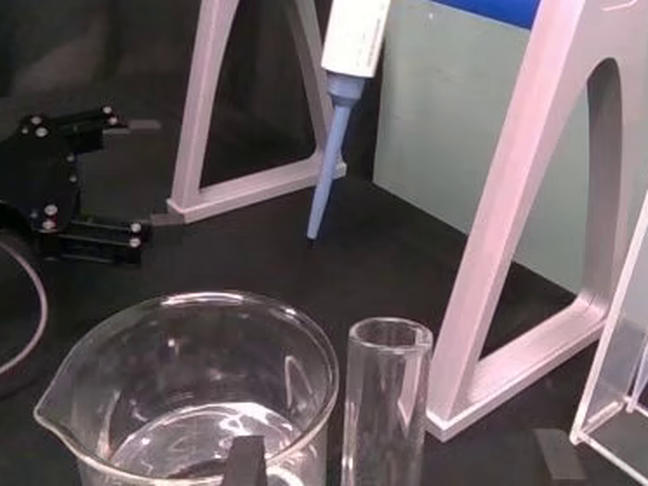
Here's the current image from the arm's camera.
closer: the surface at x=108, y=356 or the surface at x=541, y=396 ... surface at x=108, y=356
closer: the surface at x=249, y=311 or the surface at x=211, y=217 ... surface at x=249, y=311
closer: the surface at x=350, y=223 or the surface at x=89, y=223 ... surface at x=89, y=223
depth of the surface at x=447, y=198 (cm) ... 100
